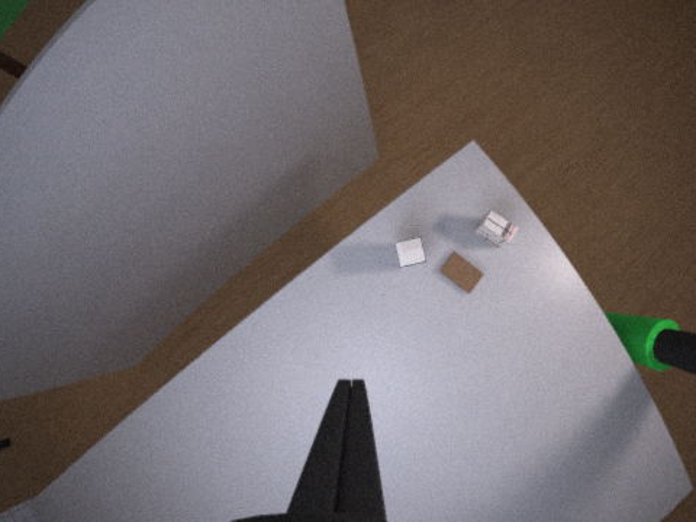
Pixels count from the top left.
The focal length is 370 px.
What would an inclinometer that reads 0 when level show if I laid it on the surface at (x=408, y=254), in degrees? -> 0
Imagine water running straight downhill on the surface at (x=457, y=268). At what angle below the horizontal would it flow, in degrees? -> 0
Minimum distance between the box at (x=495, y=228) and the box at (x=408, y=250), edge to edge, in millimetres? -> 86
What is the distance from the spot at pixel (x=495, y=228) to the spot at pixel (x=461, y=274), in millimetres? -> 91
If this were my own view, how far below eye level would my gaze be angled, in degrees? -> 81
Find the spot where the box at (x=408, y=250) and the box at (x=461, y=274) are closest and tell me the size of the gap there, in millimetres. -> 25
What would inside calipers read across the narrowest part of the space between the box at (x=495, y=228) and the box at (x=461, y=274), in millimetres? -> 43
